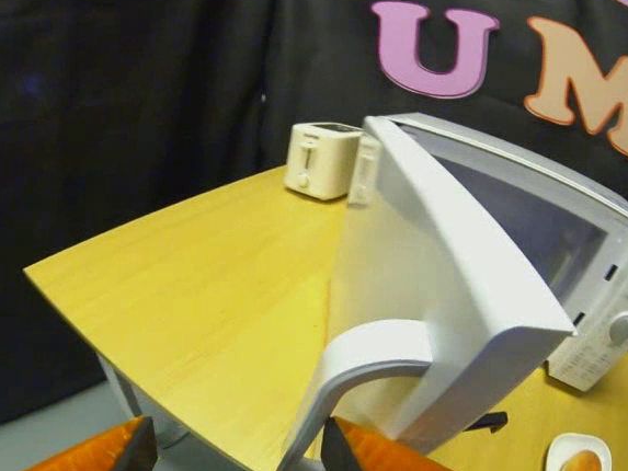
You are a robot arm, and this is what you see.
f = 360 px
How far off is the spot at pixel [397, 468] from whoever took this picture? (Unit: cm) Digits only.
9.5
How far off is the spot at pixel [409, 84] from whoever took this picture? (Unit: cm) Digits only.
78.1
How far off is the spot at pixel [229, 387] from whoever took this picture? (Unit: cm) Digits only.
29.6
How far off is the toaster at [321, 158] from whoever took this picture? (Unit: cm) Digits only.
69.3
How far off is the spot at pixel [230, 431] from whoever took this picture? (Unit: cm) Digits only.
25.2
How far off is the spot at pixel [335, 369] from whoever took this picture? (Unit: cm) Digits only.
11.3
